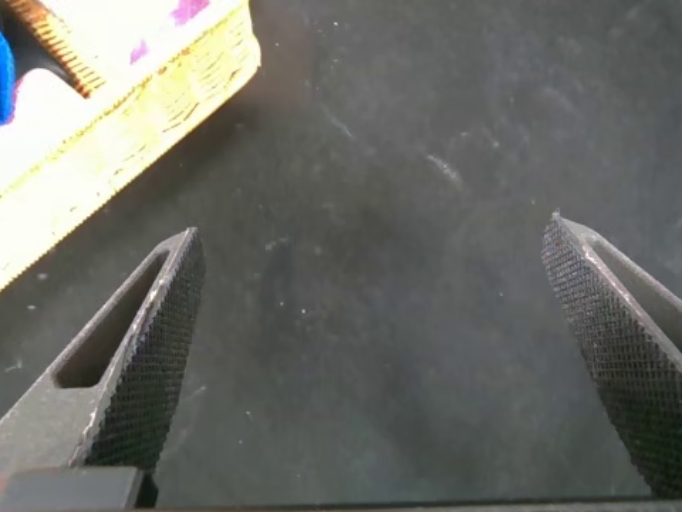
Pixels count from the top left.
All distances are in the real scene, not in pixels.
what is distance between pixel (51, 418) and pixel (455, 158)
Looks like 0.257 meters.
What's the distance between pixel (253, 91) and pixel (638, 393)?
I'd say 0.261 meters.
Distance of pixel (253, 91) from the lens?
Close to 0.284 meters.
